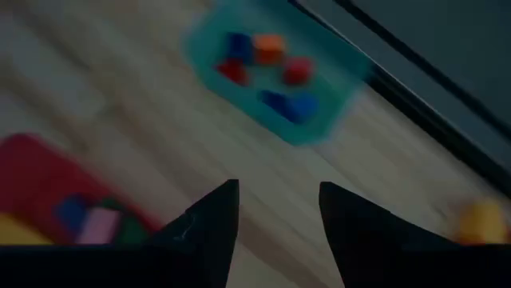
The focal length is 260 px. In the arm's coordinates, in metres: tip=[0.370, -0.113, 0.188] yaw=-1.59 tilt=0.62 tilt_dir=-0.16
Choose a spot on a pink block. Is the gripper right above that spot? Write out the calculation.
Pink block: pixel (98, 231)
Where the gripper would land: (251, 204)
Error right in the image ≈ -0.149 m
Error up in the image ≈ -0.028 m
Image right, in the arm's axes = (cos(yaw), sin(yaw)) = (cos(-1.59), sin(-1.59)) = (-0.019, -1.000)
Image up, in the arm's axes = (-sin(yaw), cos(yaw)) = (1.000, -0.019)
Move = error right × image right + error up × image up = -0.149 × (-0.019, -1.000) + (-0.028) × (1.000, -0.019) = (-0.025, 0.150) m
New position = tip + move = (0.370, -0.113) + (-0.025, 0.150) = (0.345, 0.037) m
Length of the move = √((-0.025)² + 0.150²) = 0.152 m
Lined up (within 0.02 m)? 0.152 ≥ 0.02, so no
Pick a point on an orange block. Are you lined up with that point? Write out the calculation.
Orange block: pixel (268, 42)
Where the gripper would land: (251, 204)
Error right in the image ≈ 0.018 m
Error up in the image ≈ 0.195 m
Image right, in the arm's axes = (cos(yaw), sin(yaw)) = (cos(-1.59), sin(-1.59)) = (-0.019, -1.000)
Image up, in the arm's axes = (-sin(yaw), cos(yaw)) = (1.000, -0.019)
Move = error right × image right + error up × image up = 0.018 × (-0.019, -1.000) + 0.195 × (1.000, -0.019) = (0.195, -0.022) m
New position = tip + move = (0.370, -0.113) + (0.195, -0.022) = (0.565, -0.135) m
Length of the move = √(0.195² + (-0.022)²) = 0.196 m
Lined up (within 0.02 m)? 0.196 ≥ 0.02, so no
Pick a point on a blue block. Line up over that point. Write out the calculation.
Blue block: pixel (240, 48)
Where the gripper would land: (251, 204)
Error right in the image ≈ -0.016 m
Error up in the image ≈ 0.190 m
Image right, in the arm's axes = (cos(yaw), sin(yaw)) = (cos(-1.59), sin(-1.59)) = (-0.019, -1.000)
Image up, in the arm's axes = (-sin(yaw), cos(yaw)) = (1.000, -0.019)
Move = error right × image right + error up × image up = -0.016 × (-0.019, -1.000) + 0.190 × (1.000, -0.019) = (0.190, 0.012) m
New position = tip + move = (0.370, -0.113) + (0.190, 0.012) = (0.560, -0.101) m
Length of the move = √(0.190² + 0.012²) = 0.190 m
Lined up before the move (within 0.02 m)? 0.190 ≥ 0.02, so no
